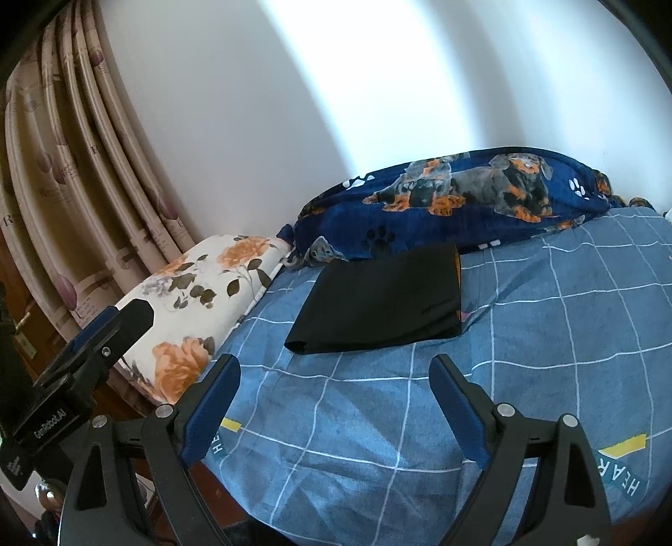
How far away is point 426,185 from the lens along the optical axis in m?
0.514

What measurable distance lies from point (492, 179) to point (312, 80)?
0.501 m

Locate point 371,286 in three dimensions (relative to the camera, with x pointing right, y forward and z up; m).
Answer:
(0.066, 0.461, -0.003)

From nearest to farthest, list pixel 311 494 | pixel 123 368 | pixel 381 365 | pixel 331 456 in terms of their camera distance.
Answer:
1. pixel 311 494
2. pixel 331 456
3. pixel 381 365
4. pixel 123 368

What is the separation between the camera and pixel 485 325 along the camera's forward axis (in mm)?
328

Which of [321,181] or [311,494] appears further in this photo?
[321,181]

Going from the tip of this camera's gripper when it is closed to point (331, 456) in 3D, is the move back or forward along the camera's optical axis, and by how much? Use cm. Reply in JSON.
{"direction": "forward", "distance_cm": 14.1}

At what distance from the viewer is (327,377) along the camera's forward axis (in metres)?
0.382

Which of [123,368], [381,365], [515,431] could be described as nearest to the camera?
[515,431]

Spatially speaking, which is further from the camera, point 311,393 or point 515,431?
point 311,393

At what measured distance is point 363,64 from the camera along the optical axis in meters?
0.456

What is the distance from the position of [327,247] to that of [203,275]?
1.264ft

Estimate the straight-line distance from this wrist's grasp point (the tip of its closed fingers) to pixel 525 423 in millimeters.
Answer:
94

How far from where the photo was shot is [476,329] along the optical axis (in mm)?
329

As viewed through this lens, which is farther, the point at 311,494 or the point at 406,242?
the point at 406,242

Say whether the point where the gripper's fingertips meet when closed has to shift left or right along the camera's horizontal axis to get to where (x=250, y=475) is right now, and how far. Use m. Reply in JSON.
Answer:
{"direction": "left", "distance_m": 0.119}

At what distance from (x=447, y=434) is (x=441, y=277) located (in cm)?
23.6

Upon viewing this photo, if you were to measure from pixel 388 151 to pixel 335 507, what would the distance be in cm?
72.0

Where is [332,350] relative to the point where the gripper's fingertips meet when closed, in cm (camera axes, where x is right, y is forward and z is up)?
(-0.5, 28.6, -7.1)

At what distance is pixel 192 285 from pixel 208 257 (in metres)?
0.142

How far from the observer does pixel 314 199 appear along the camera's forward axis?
73.7 centimetres

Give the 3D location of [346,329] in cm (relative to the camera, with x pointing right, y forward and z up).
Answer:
(1.8, 41.0, -7.1)

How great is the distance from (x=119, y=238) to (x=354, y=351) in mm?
912

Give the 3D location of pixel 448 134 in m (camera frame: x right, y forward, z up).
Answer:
(0.277, 0.511, 0.367)

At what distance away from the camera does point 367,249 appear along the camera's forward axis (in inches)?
21.95

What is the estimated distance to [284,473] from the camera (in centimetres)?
26.6

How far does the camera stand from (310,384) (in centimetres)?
38.4
